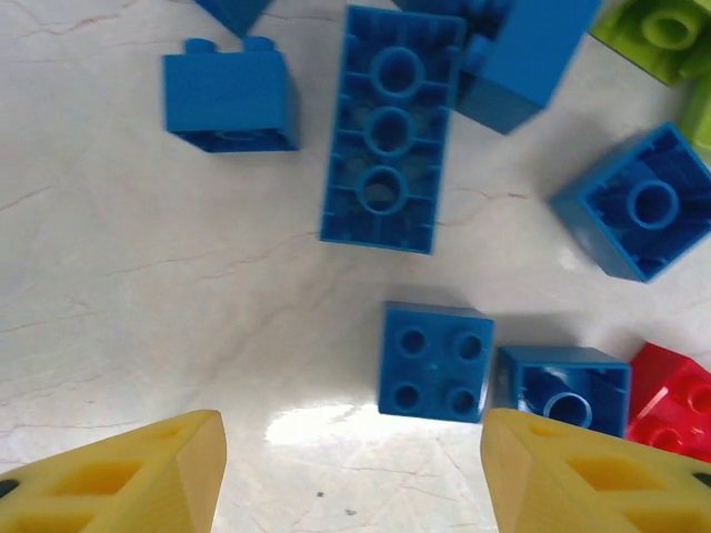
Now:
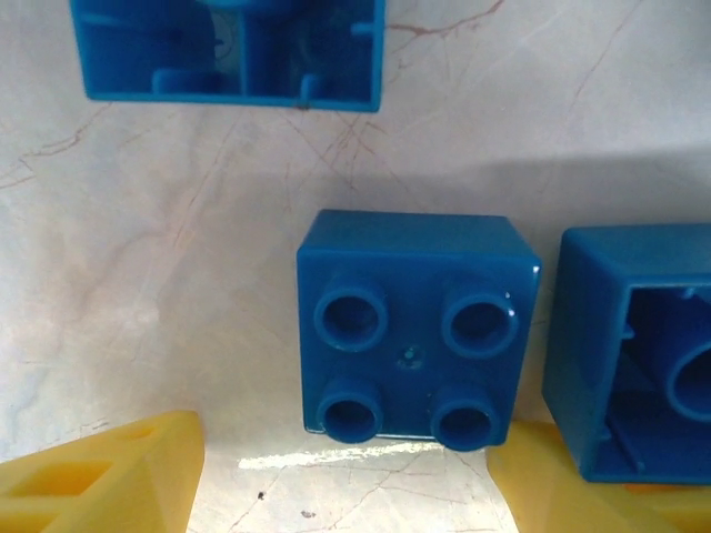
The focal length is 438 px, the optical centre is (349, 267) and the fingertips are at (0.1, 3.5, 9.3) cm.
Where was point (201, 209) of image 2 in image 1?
[322, 296]
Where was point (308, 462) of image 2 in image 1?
[357, 465]
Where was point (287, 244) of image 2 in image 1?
[363, 318]
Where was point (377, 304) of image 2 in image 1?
[425, 335]
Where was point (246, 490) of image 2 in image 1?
[310, 490]
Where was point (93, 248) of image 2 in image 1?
[255, 313]
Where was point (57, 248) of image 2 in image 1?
[233, 311]
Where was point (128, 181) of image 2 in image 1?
[285, 278]
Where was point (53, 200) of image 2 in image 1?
[240, 285]
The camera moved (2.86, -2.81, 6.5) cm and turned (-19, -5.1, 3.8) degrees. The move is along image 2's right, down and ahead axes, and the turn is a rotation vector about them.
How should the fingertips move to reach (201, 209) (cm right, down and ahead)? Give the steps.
In image 1: (322, 296)
Lens distortion: small
Corrected for the turn = (322, 296) rotated by (19, 5.1, -3.8) degrees = (358, 148)
Disparity in x = 358 − 201 = 157 px
Pixels from centre = 358 − 349 = 9 px
Depth = (focal length × move right − pixels from centre × move ahead) / disparity = (438 × 2.86 − 9 × 6.5) / 157 = (1252.68 − 58.5) / 157 = 1194.18 / 157 = 7.6 cm
Right of the camera = (x − centre x) × depth / focal length = (201 − 349) × 7.6 / 438 = -2.6 cm
Down from the camera = (y − centre y) × depth / focal length = (209 − 267) × 7.6 / 438 = -1.0 cm
Offset = (right, down, depth) − fingertips = (-2.6, -1.0, 7.6) − (0.1, 3.5, 9.3) = (-2.7, -4.5, -1.7) cm
Would the fingertips close on that exact spot? no
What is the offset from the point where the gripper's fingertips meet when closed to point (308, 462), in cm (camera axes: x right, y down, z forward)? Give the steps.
In image 1: (357, 465)
Lens distortion: small
Corrected for the turn = (357, 465) rotated by (19, 5.1, -3.8) degrees = (402, 306)
Disparity in y = 306 − 462 = -156 px
Pixels from centre = 306 − 267 = 39 px
Depth = (focal length × move down − pixels from centre × move ahead) / disparity = (438 × (-2.81) − 39 × 6.5) / (-156) = (-1230.78 − 253.5) / (-156) = -1484.28 / (-156) = 9.5 cm
Right of the camera = (x − centre x) × depth / focal length = (308 − 349) × 9.5 / 438 = -0.9 cm
Down from the camera = (y − centre y) × depth / focal length = (462 − 267) × 9.5 / 438 = 4.2 cm
Offset = (right, down, depth) − fingertips = (-0.9, 4.2, 9.5) − (0.1, 3.5, 9.3) = (-1.0, 0.7, 0.2) cm
Would the fingertips close on that exact spot? yes
